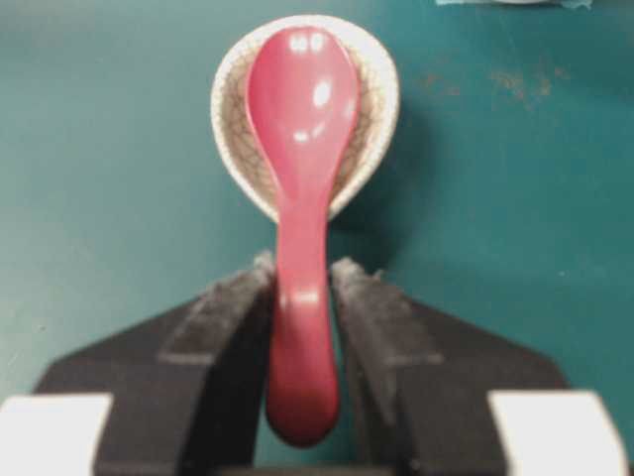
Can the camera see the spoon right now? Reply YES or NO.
YES

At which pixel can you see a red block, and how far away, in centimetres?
not found

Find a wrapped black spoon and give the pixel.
not visible

